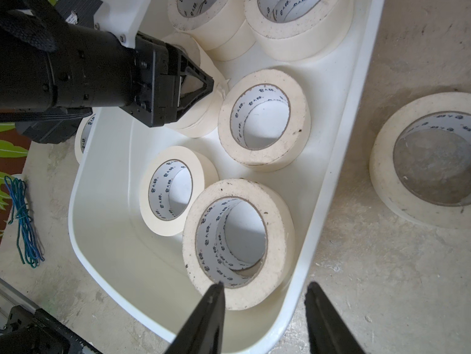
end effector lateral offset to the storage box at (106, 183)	Left: 9.2 inches.
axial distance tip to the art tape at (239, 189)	4.6 inches.
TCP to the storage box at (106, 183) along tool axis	8.2 inches.
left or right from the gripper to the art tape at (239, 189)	Left.
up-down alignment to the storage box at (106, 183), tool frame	Down: 2.4 inches.
